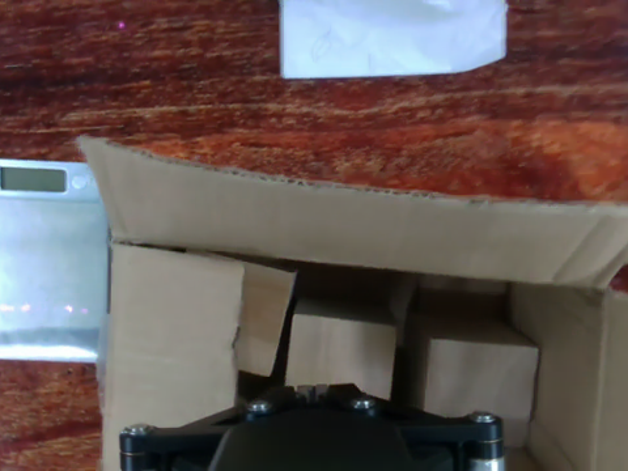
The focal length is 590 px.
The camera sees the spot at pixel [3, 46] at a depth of 15 inches.
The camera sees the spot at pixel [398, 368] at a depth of 15 inches.
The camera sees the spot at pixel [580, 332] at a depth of 11 inches.
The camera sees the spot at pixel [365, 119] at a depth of 15 inches.
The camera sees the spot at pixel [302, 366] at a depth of 13 inches.
